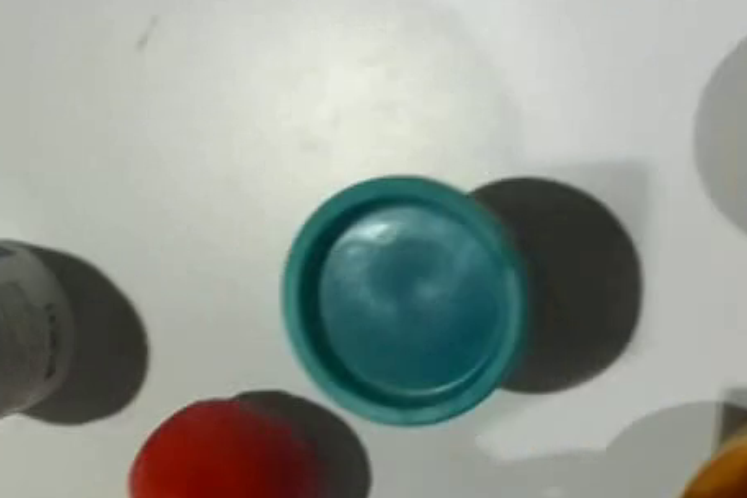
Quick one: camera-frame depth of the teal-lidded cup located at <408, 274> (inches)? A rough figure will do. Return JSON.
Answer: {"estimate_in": 10}
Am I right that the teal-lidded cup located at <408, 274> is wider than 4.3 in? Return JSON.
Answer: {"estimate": false}
